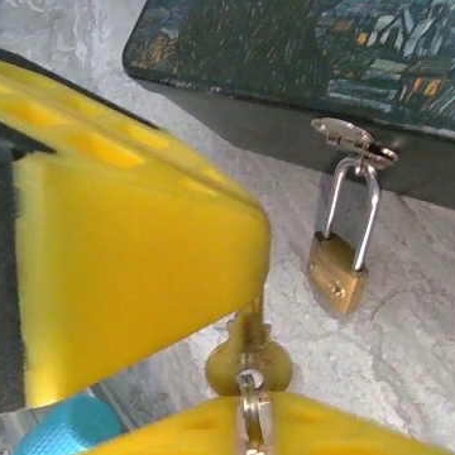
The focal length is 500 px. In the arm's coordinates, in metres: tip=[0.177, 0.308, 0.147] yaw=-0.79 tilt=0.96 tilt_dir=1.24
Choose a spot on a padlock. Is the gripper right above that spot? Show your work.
Padlock: pixel (339, 269)
Spot straight below the gripper: (431, 422)
Offset right in the image ≈ -0.022 m
Offset up in the image ≈ 0.061 m
Image right, in the arm's axes = (cos(yaw), sin(yaw)) = (cos(-0.79), sin(-0.79)) = (0.704, -0.710)
Image up, in the arm's axes = (-sin(yaw), cos(yaw)) = (0.710, 0.704)
Move = offset right × image right + offset up × image up = -0.022 × (0.704, -0.710) + 0.061 × (0.710, 0.704) = (0.028, 0.059) m
New position = tip + move = (0.177, 0.308) + (0.028, 0.059) = (0.205, 0.367) m
Length of the move = √(0.028² + 0.059²) = 0.065 m
Lined up (within 0.02 m)? 0.065 ≥ 0.02, so no
